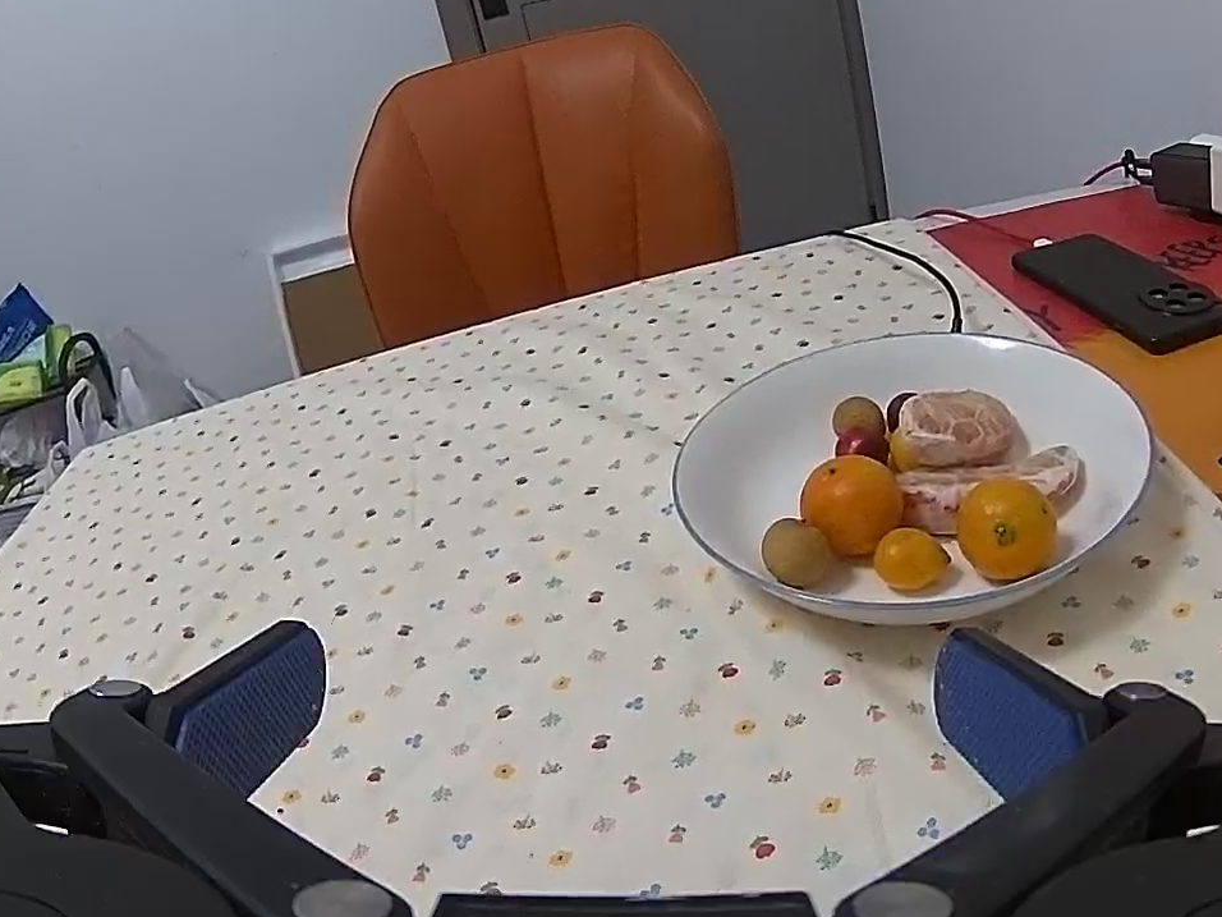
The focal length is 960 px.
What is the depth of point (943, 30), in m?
1.59
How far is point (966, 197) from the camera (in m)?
1.73
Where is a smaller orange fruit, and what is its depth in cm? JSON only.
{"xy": [1006, 531], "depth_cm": 33.6}
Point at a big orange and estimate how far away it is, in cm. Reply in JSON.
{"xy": [850, 496], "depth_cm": 37.5}
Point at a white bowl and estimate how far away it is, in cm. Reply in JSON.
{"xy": [743, 462], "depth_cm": 44.8}
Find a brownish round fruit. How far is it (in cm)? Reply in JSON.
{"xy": [800, 560], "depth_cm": 36.9}
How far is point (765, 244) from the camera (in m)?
2.21
